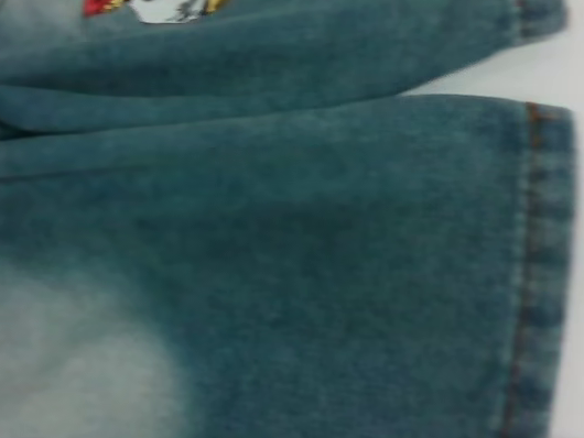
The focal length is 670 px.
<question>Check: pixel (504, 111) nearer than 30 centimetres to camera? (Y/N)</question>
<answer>Y</answer>
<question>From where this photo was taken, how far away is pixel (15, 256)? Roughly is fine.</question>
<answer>28 centimetres</answer>
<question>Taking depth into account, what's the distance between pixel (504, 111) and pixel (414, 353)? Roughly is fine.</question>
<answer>9 centimetres</answer>
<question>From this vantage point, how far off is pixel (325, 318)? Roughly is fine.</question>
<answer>23 centimetres</answer>
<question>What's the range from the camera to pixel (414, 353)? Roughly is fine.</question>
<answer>22 centimetres</answer>
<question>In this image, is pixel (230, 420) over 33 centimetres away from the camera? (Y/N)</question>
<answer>N</answer>
